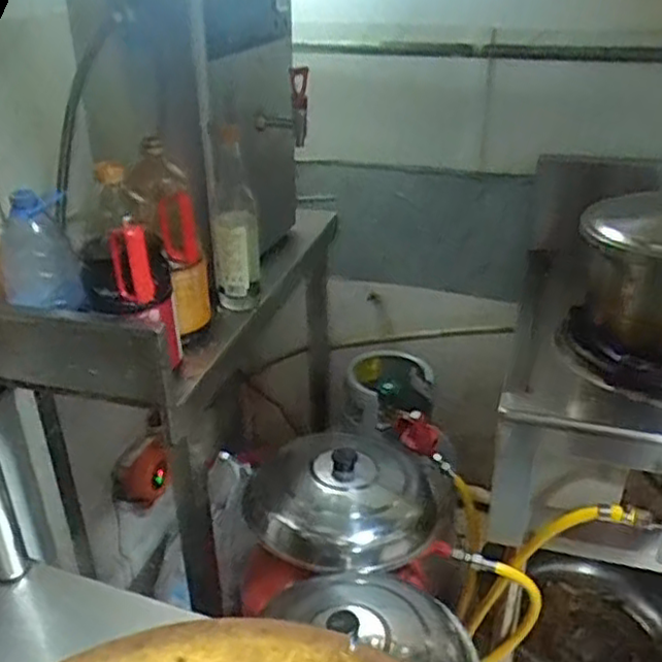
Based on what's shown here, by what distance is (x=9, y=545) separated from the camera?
2.284ft

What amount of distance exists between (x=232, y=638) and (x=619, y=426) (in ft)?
2.000

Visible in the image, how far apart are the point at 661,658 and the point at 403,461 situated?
0.838 m

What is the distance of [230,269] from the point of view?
3.594ft

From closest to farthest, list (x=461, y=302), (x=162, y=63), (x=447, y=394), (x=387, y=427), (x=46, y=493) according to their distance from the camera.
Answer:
(x=162, y=63), (x=46, y=493), (x=387, y=427), (x=461, y=302), (x=447, y=394)

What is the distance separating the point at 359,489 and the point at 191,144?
595 millimetres

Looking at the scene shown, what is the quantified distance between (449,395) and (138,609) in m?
1.251

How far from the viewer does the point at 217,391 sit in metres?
1.861

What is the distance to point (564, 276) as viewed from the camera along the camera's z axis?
4.154 feet

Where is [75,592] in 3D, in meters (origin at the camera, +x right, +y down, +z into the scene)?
(-0.256, 0.262, 0.708)

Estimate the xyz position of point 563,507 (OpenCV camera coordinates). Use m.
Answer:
(0.347, 0.264, 1.051)

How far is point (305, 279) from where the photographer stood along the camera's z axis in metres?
1.636

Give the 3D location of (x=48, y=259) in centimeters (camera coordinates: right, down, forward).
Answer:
(-35.9, -9.1, 89.6)

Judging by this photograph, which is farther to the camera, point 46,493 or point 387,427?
point 387,427

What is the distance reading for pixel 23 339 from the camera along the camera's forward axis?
908 mm

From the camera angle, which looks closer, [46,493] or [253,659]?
[253,659]

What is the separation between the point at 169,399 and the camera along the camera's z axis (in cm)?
88.8

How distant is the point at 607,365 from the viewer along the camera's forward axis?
105.6cm

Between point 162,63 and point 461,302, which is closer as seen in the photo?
point 162,63

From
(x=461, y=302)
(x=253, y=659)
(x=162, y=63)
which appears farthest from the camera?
(x=461, y=302)

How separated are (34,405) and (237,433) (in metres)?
0.916

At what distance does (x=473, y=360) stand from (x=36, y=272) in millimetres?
1102

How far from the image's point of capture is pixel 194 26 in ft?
3.121
